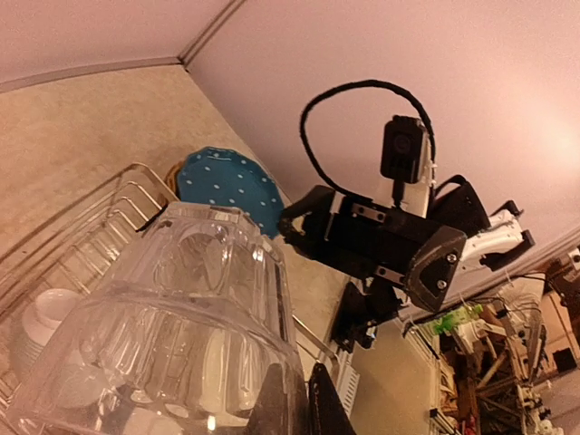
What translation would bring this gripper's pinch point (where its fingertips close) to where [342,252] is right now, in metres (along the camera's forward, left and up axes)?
(0.189, -0.044, 0.020)

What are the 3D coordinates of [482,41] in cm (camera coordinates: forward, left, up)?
(54.7, -42.6, 39.3)

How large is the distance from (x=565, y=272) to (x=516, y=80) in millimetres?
538

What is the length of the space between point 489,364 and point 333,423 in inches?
154.06

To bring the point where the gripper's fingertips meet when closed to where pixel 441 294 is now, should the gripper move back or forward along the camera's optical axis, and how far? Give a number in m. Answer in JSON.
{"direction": "forward", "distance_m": 0.121}

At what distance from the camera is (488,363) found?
2.858 meters

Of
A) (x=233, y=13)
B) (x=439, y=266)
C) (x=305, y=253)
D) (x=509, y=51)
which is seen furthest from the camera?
(x=233, y=13)

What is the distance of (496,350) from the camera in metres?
2.804

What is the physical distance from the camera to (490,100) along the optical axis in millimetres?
598

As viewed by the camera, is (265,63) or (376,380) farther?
(265,63)

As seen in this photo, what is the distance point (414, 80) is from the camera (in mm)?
644

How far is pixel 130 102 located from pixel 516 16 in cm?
84.4

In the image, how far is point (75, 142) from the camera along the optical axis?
404 millimetres

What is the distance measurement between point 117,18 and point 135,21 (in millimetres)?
53

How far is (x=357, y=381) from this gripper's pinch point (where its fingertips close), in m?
0.627

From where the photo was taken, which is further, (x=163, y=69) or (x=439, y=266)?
(x=163, y=69)

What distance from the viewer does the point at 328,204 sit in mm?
272

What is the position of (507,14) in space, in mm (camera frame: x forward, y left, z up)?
(494, -483, 454)

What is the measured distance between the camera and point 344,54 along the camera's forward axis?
670 mm

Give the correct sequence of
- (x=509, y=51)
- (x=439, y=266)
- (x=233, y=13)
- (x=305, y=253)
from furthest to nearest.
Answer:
(x=233, y=13) → (x=509, y=51) → (x=305, y=253) → (x=439, y=266)

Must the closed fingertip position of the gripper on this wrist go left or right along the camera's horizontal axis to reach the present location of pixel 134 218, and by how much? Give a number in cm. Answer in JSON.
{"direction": "left", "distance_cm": 23.2}

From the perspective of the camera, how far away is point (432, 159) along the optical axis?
0.253 m

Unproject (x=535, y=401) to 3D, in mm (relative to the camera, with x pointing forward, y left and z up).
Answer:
(2206, -2484, -1861)

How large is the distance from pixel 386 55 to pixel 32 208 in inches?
28.64

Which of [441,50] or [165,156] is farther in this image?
[441,50]

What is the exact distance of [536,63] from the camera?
20.32 inches

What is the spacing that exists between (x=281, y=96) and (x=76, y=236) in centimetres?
58.4
